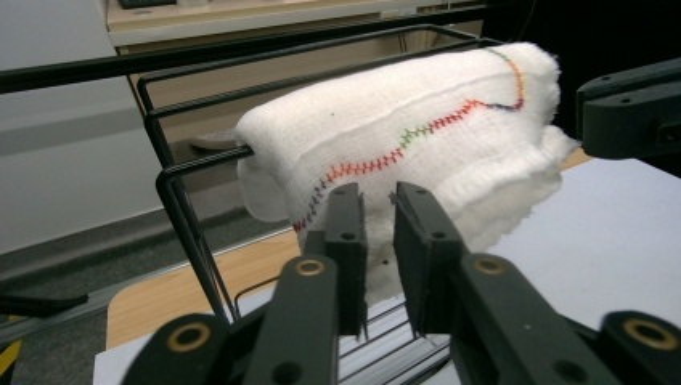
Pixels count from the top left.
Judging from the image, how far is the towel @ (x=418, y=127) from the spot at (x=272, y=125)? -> 50 mm
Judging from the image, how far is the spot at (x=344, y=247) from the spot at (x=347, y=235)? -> 4 mm
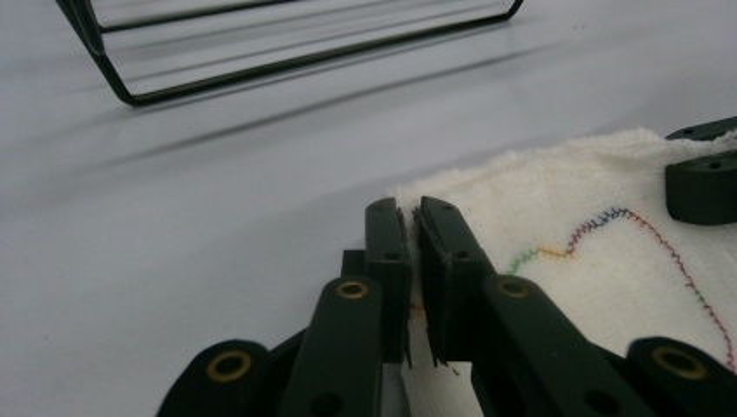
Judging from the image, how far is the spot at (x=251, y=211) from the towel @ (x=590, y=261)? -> 113 mm
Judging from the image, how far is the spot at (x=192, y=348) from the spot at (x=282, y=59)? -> 124 mm
